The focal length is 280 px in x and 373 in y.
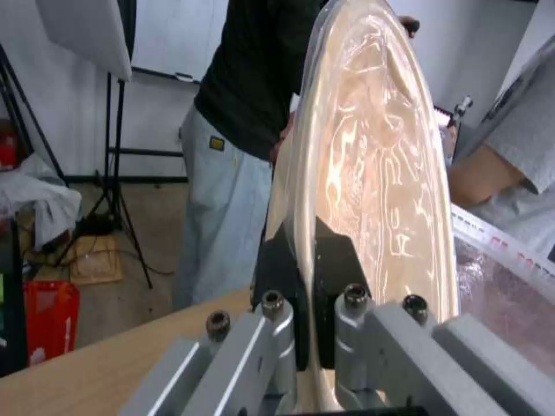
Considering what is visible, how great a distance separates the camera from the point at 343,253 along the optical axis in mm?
119

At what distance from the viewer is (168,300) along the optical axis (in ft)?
5.49

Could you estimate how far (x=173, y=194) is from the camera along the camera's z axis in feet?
8.51

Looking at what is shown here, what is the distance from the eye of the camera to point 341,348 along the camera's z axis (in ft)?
0.31

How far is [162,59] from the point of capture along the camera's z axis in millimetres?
2108

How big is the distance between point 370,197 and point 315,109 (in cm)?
9.0

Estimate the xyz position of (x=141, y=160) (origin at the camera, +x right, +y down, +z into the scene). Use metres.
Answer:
(-1.206, -0.360, 2.494)

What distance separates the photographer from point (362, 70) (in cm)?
17.9

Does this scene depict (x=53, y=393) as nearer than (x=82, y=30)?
Yes

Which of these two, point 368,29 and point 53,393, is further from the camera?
point 53,393

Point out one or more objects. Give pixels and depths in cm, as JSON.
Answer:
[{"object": "bowl", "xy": [376, 162], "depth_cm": 19.6}]

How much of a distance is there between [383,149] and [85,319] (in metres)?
1.67

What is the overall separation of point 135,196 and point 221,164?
5.941ft

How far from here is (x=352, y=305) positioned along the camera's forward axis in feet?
0.31

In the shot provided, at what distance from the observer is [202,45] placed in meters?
2.19

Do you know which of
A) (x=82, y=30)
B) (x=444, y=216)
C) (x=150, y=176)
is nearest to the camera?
(x=444, y=216)

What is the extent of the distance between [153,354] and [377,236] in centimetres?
42.1

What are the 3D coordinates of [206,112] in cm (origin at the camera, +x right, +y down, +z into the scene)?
(-22.0, -23.7, 87.5)
